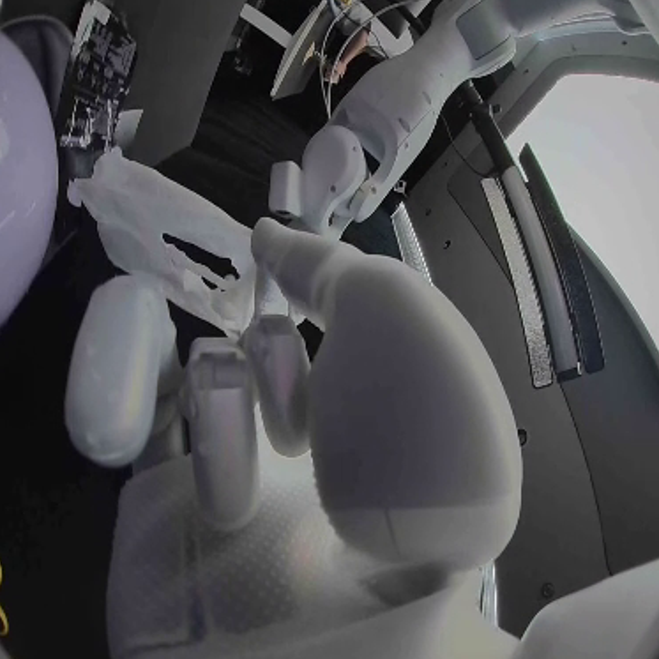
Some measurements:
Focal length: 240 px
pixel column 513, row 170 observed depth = 14.8 in.
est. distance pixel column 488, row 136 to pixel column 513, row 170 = 3.5 in.
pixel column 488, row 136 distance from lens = 16.0 in.
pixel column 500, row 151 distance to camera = 15.3 in.
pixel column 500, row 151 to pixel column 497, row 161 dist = 0.9 in.
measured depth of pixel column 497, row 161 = 15.7 in.
